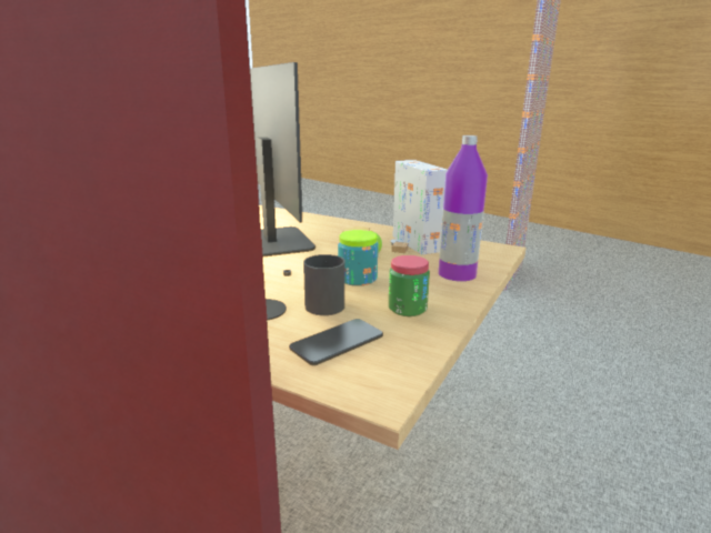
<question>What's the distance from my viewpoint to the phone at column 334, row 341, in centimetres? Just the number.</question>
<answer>78.8</answer>
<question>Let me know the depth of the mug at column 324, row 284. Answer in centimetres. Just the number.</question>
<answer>87.0</answer>
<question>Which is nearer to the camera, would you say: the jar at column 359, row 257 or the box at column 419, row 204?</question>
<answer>jar</answer>
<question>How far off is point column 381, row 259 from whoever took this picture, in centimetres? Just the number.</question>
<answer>118.4</answer>
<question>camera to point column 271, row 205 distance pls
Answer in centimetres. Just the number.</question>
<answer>123.6</answer>
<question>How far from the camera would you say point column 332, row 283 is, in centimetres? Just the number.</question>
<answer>87.3</answer>
